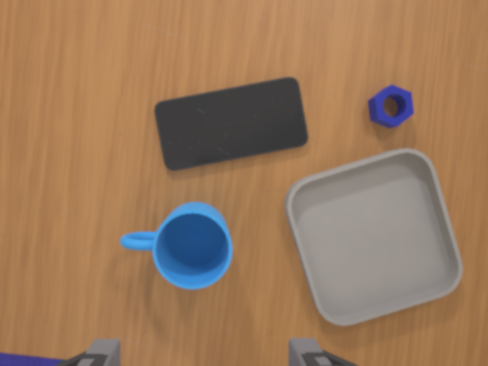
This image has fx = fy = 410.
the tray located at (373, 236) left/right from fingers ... Right 7.3 in
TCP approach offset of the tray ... 12.1 in
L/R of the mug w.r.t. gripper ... Left
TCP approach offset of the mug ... 12.2 in
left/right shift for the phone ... Right 1.1 in
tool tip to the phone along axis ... 11.9 in
